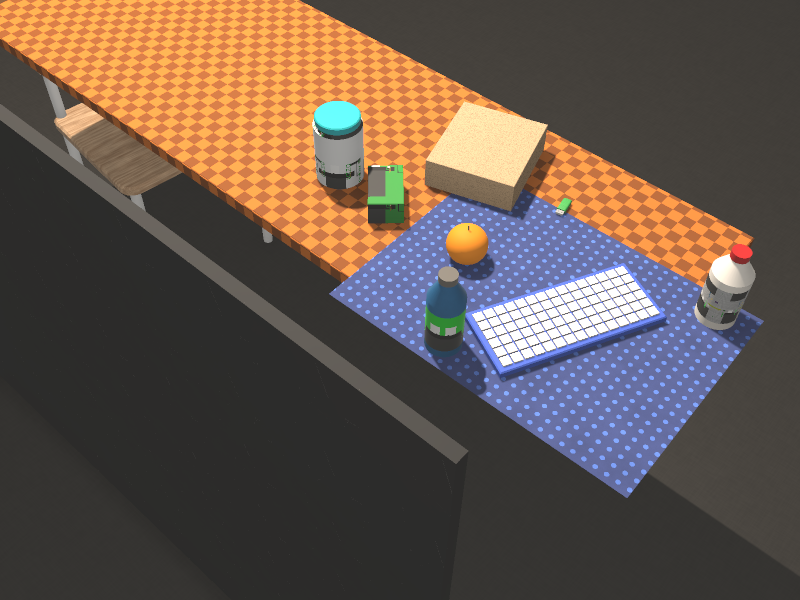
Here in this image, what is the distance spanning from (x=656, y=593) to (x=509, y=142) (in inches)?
45.50

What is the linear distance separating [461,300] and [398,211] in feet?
1.020

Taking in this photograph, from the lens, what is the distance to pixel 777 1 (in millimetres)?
3815

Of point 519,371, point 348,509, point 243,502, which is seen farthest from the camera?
point 243,502

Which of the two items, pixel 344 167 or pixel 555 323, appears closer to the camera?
pixel 555 323

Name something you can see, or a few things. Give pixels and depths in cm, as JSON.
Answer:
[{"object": "box", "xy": [385, 194], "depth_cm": 158.5}, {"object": "bottle", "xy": [725, 289], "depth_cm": 138.6}]

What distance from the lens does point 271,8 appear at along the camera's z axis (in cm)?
205.5

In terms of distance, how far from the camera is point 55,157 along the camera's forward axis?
1177mm

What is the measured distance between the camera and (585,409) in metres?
1.351

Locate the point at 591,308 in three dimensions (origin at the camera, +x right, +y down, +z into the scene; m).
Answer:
(0.310, 0.014, 1.459)

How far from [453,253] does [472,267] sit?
5.1 cm

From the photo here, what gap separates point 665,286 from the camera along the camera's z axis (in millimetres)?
1514

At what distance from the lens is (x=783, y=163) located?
10.280ft

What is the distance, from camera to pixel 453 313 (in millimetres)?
1333

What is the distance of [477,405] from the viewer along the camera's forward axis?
246.1cm

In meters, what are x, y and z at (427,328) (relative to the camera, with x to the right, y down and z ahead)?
(0.042, 0.044, 1.384)

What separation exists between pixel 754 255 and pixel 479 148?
1.546 m

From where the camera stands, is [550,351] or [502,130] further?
[502,130]
